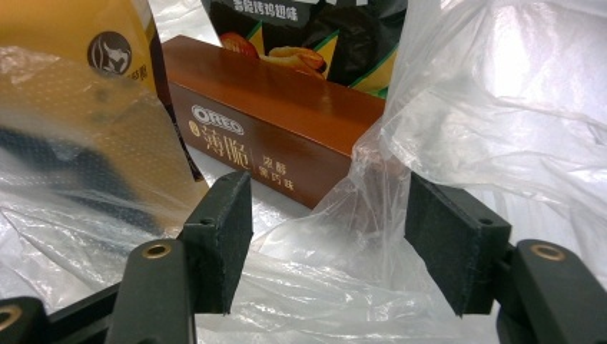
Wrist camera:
Measured from the camera, the closer of point (66, 128) and point (309, 214) is point (66, 128).
Of point (37, 27) and point (206, 142), the one in front from the camera's view is point (37, 27).
The camera depth at point (340, 128) is 14.7 cm.
Between point (37, 46) and point (357, 318), the one closer to the camera is point (37, 46).
